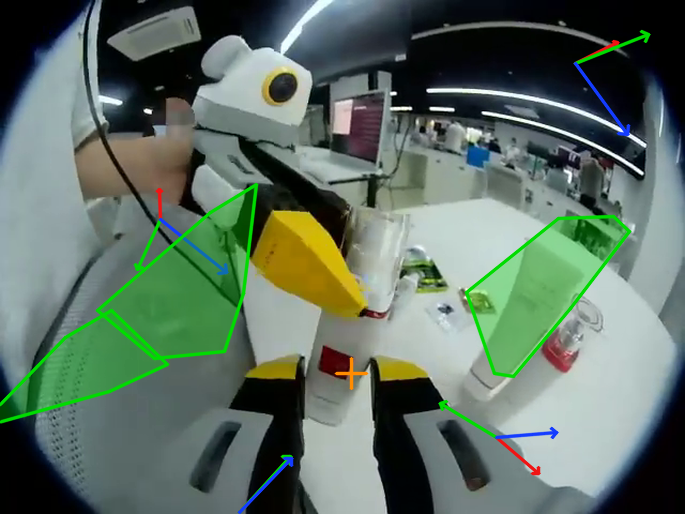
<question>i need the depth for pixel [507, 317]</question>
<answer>roughly 15.7 centimetres</answer>
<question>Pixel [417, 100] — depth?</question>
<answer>roughly 388.5 centimetres</answer>
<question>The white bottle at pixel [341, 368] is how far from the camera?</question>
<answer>roughly 9.6 centimetres</answer>
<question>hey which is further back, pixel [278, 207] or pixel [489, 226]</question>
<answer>pixel [489, 226]</answer>
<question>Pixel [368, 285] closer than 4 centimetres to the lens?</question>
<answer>no</answer>
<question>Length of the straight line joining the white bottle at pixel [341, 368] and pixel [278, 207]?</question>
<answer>roughly 7.6 centimetres</answer>
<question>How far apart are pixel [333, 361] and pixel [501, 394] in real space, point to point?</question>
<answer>roughly 20.1 centimetres</answer>
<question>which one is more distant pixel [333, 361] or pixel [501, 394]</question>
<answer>pixel [501, 394]</answer>
